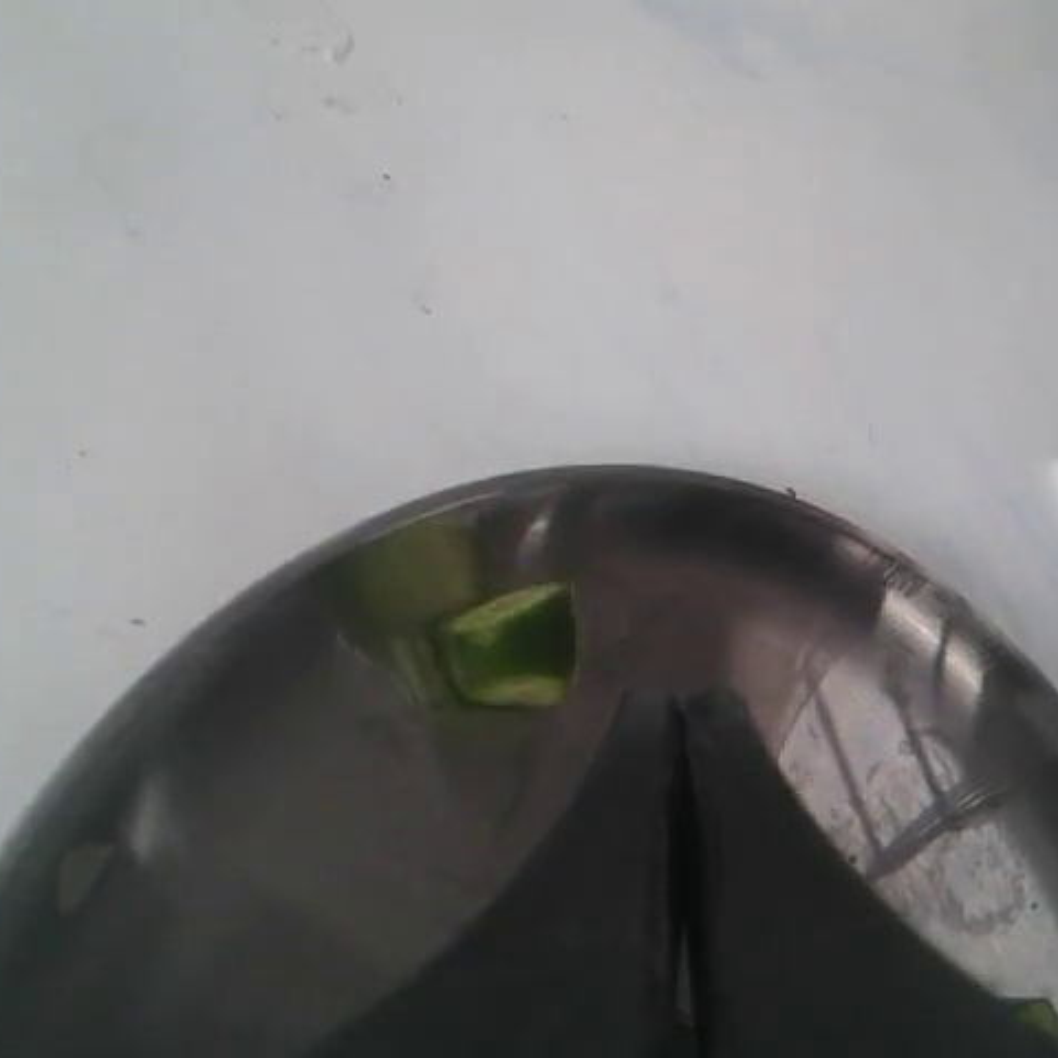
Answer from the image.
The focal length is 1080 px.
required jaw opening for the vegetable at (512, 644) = 0.029 m
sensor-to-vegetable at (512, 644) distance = 0.226 m
